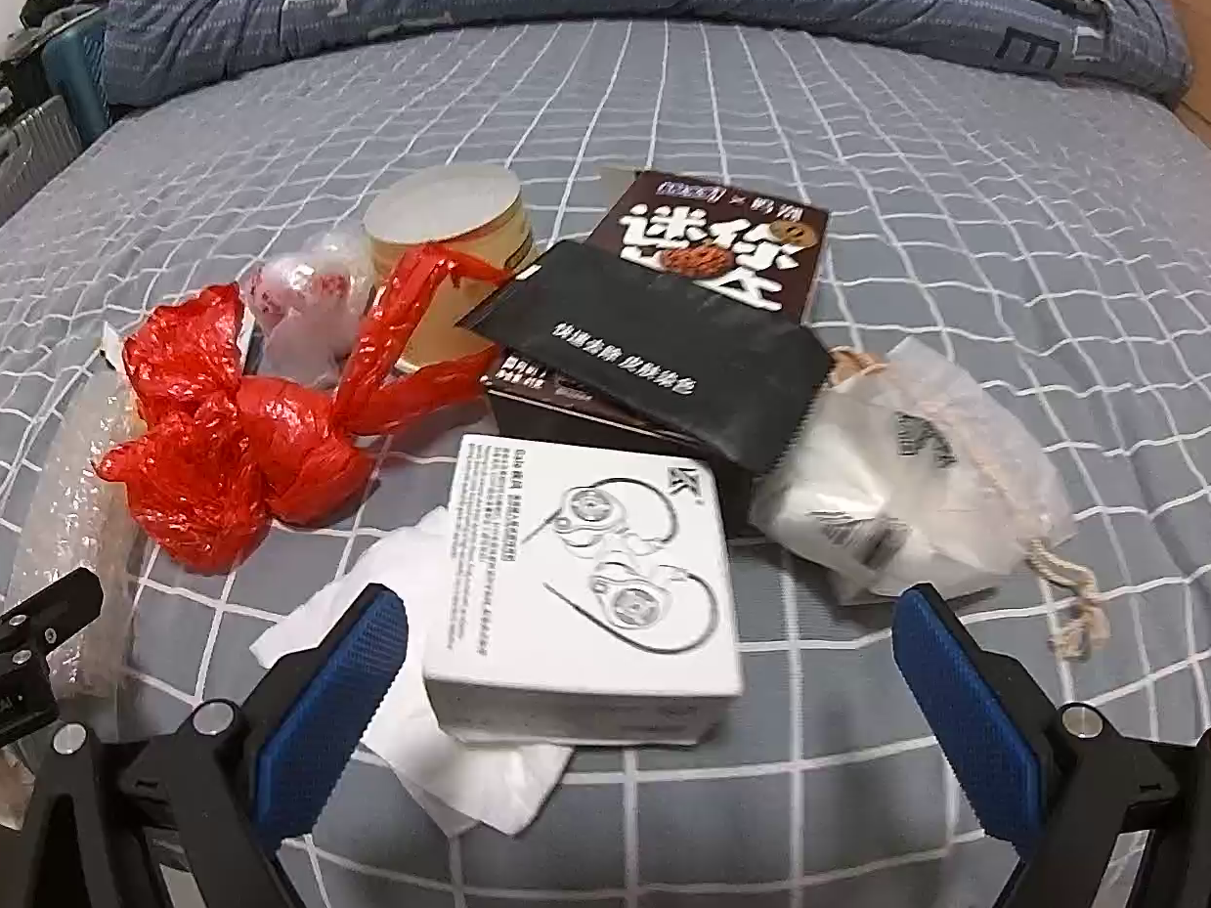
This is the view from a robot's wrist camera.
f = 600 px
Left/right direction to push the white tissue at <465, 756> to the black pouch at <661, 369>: right.
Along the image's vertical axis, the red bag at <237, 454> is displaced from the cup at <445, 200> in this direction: down.
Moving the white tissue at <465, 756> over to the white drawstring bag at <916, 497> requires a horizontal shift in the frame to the right.
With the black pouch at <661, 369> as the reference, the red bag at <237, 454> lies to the left in the picture.
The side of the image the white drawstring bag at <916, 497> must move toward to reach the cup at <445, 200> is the left.
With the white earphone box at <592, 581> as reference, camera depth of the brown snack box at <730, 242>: farther.
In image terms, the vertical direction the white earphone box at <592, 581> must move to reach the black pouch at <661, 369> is up.
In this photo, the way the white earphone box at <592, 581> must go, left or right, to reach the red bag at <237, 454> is left.
